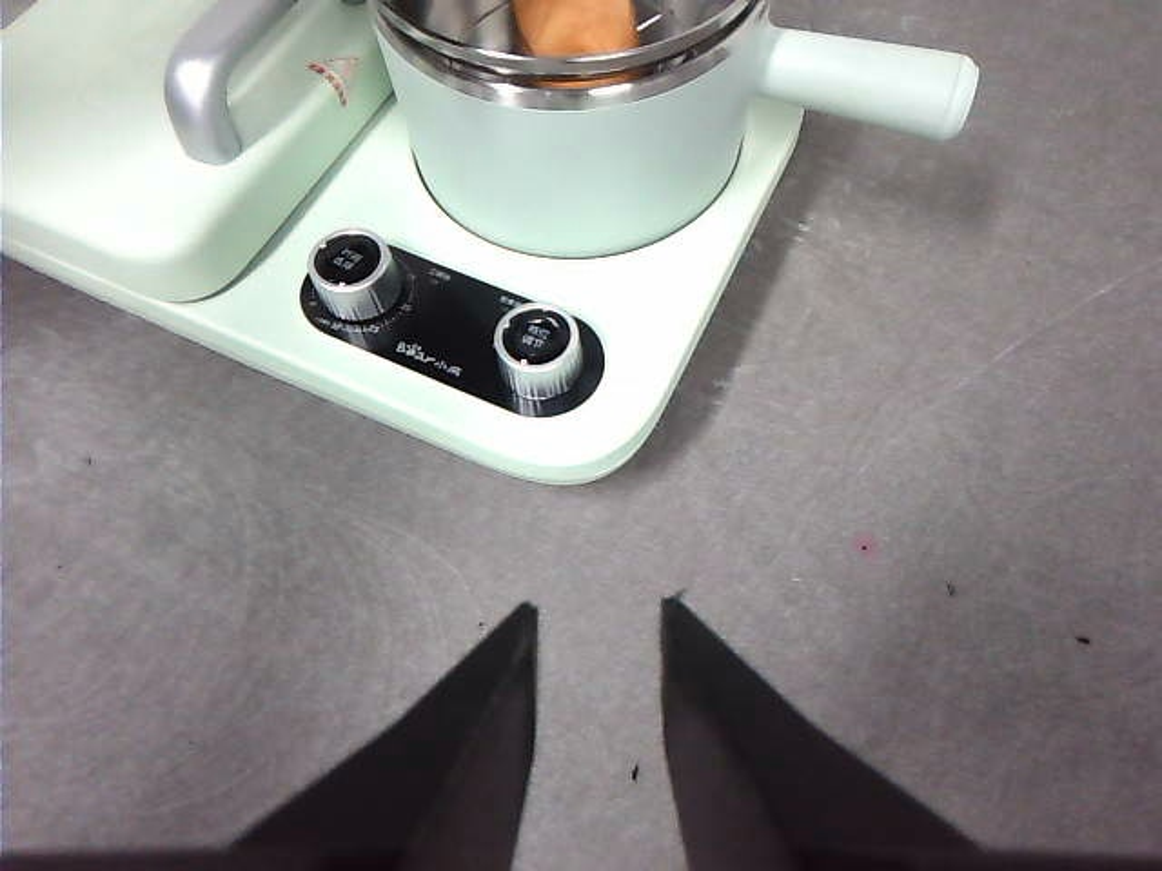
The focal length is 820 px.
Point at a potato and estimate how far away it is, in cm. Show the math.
Pixel: (578, 28)
Edge pixels: (520, 28), (634, 28)
Span in pixels = 634 − 520 = 114 px
True span ≈ 4.5 cm
Distance from the camera = focal length × true span / span in pixels = 820 × 4.5 / 114 = 32.4 cm
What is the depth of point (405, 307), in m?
0.341
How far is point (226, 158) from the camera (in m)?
0.333
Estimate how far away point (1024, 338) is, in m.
0.394
